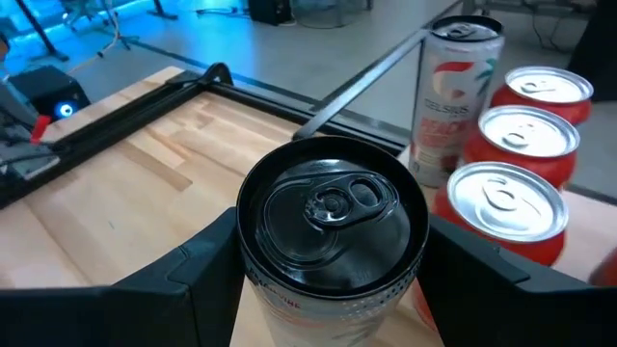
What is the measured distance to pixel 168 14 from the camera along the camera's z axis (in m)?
3.93

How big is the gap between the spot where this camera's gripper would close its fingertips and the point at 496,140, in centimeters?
14.3

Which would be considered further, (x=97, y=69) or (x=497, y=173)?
(x=97, y=69)

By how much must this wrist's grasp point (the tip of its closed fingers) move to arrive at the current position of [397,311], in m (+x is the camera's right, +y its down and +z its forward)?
(0.072, 0.110, 0.176)

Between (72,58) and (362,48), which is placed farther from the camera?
(72,58)

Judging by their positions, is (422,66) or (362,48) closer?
(422,66)

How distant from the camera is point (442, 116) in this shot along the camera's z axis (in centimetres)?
26.8

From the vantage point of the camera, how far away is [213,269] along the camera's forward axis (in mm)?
70

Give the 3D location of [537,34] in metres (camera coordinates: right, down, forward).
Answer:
(1.765, -1.048, 2.377)

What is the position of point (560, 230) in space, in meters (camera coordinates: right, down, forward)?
(0.116, 0.027, 0.142)

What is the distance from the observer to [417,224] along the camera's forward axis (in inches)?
3.62

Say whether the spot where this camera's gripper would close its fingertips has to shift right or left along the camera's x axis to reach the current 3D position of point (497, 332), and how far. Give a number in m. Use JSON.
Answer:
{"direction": "right", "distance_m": 0.029}

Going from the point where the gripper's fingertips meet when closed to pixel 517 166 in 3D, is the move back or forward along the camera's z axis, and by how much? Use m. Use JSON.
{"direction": "forward", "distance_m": 0.075}

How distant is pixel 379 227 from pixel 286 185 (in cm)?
3.0

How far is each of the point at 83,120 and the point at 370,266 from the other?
0.70m

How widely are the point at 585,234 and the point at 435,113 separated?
170 millimetres

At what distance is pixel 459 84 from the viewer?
0.24 meters

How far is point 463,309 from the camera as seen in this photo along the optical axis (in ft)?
0.24

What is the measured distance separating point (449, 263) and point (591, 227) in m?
0.29

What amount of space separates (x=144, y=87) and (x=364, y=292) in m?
0.74

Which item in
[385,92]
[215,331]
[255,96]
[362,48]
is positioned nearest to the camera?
[215,331]

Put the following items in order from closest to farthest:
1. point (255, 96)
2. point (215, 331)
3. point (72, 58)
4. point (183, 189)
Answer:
1. point (215, 331)
2. point (183, 189)
3. point (255, 96)
4. point (72, 58)

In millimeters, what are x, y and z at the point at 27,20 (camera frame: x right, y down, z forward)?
(-3040, -1633, 3385)

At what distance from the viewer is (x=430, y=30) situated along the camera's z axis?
0.824 ft

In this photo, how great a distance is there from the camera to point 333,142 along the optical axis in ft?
0.34

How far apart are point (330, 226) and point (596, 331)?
54 mm

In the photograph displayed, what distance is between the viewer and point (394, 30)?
288.0 cm
